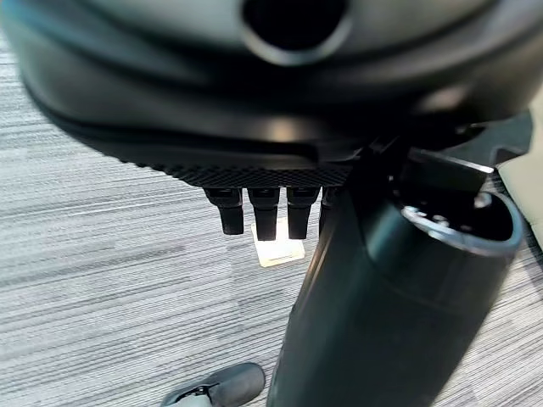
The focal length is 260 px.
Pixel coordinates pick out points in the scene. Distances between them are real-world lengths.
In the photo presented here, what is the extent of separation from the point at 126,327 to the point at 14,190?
1.280ft

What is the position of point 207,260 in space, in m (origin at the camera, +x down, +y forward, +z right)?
(0.109, 0.592, -0.176)

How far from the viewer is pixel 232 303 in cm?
57.9

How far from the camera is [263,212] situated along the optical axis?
0.532ft

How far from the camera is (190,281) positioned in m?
0.574

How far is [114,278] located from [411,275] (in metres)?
0.639

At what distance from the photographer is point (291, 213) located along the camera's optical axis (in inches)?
6.32

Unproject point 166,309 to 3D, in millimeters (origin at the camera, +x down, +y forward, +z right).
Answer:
(207, 552, -251)

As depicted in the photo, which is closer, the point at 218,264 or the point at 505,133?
the point at 505,133

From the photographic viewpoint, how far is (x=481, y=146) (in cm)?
6.2

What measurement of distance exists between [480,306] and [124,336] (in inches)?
25.15

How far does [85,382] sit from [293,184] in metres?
0.654

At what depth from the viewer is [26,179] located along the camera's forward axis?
56.5cm

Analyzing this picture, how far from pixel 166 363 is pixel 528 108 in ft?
2.121

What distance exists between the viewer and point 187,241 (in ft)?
1.953

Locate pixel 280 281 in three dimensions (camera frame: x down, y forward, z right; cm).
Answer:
(16.2, 61.3, -0.8)

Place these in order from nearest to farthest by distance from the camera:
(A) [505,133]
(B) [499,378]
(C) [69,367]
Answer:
(A) [505,133] < (C) [69,367] < (B) [499,378]

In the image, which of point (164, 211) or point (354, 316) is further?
point (164, 211)

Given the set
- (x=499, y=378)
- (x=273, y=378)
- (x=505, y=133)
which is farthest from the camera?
(x=499, y=378)

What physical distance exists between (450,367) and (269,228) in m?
0.130

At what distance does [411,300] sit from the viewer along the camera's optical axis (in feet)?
0.203

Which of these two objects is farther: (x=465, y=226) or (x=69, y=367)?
(x=69, y=367)

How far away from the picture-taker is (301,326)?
0.092 meters
